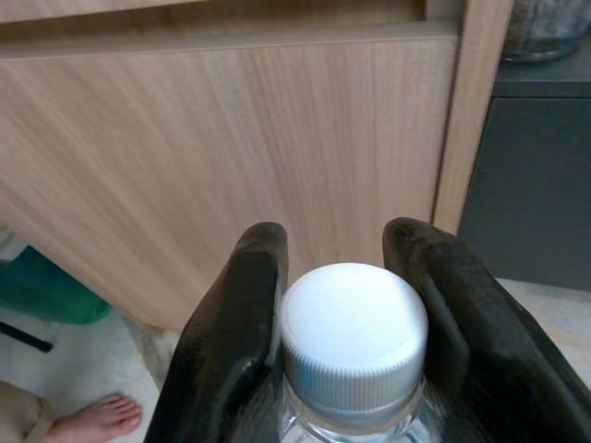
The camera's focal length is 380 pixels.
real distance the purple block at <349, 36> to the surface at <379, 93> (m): not found
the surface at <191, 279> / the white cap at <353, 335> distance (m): 0.459
